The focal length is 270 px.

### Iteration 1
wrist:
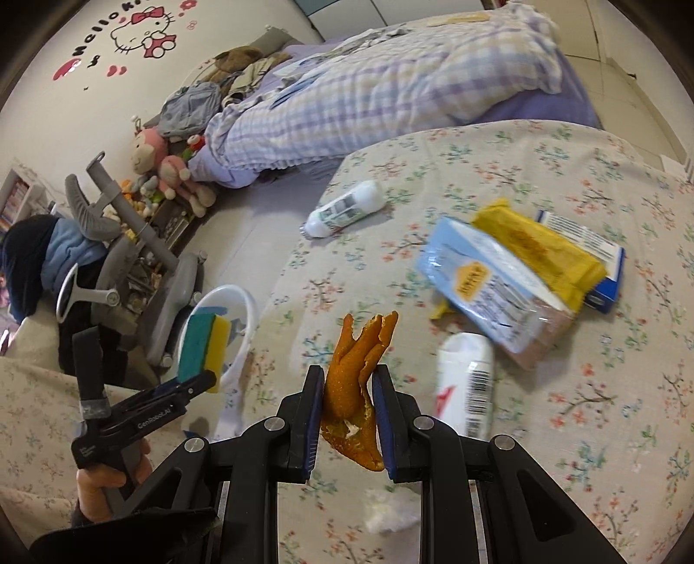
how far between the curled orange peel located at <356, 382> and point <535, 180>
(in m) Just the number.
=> 0.284
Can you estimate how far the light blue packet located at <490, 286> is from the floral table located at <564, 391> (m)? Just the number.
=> 0.098

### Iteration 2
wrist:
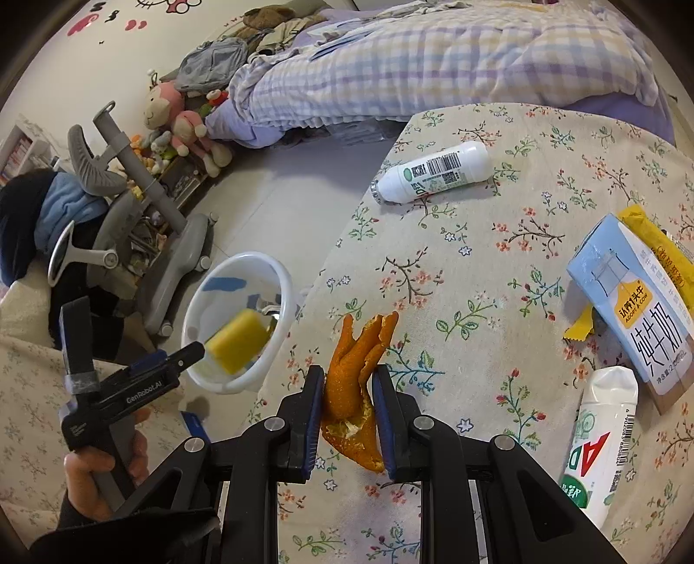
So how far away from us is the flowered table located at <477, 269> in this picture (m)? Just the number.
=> 0.180

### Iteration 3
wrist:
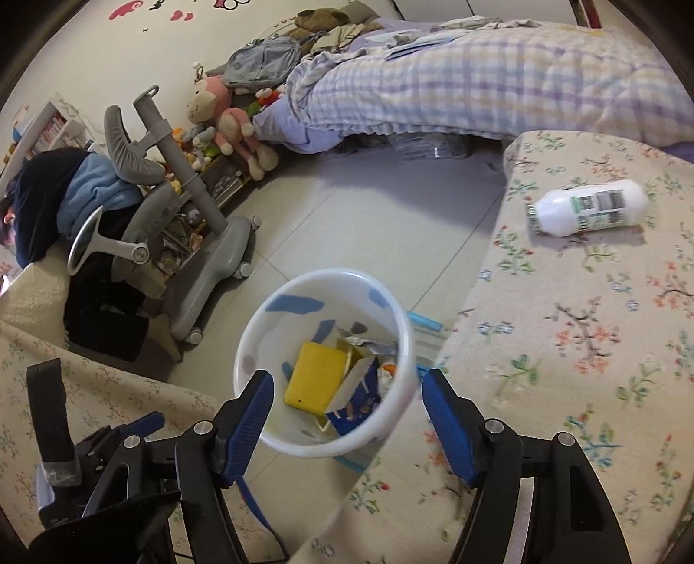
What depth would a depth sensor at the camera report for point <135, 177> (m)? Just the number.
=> 0.567
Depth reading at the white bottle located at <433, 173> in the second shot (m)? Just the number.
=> 0.200
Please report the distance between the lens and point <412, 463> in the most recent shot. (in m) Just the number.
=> 0.145
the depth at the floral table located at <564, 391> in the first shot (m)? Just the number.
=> 0.140
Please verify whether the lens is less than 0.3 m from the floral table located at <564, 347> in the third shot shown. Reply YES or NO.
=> YES
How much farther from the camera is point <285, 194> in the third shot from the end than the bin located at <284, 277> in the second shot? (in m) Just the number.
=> 0.829
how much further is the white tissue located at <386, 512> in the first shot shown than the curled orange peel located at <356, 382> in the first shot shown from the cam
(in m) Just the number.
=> 0.047
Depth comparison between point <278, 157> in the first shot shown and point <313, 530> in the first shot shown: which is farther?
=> point <278, 157> in the first shot shown
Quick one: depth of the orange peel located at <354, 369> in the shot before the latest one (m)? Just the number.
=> 0.115
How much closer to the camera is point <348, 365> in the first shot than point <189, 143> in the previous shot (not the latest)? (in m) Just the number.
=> 0.973
